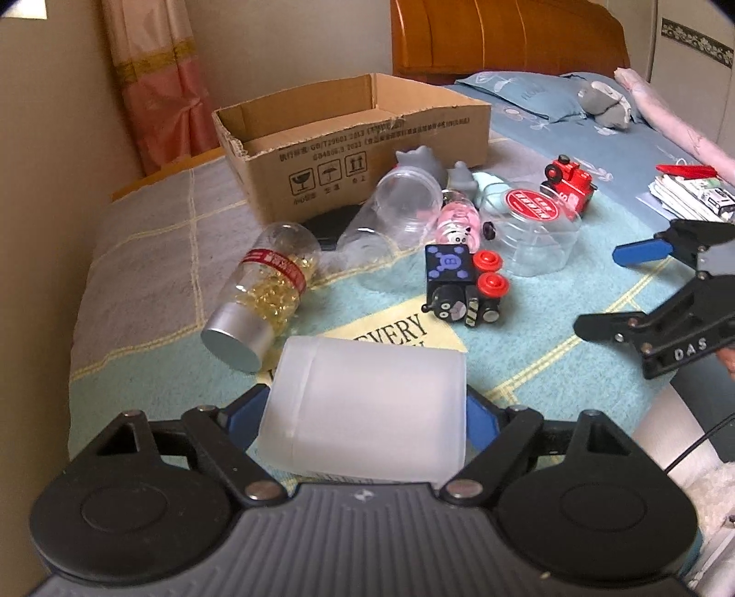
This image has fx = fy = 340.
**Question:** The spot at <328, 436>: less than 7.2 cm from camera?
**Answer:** no

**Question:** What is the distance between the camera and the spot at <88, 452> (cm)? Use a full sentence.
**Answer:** The spot at <88, 452> is at a depth of 6.0 cm.

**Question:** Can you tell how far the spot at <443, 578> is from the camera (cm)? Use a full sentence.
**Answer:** The estimated depth of the spot at <443, 578> from the camera is 3.8 cm.

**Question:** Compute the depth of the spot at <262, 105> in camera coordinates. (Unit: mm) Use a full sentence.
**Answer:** The spot at <262, 105> sits 398 mm from the camera.

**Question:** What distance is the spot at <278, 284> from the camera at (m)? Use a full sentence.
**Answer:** Looking through the camera, the spot at <278, 284> is about 0.192 m away.

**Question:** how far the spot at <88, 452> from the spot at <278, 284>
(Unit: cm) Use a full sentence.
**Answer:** The Euclidean distance from the spot at <88, 452> to the spot at <278, 284> measures 14.2 cm.

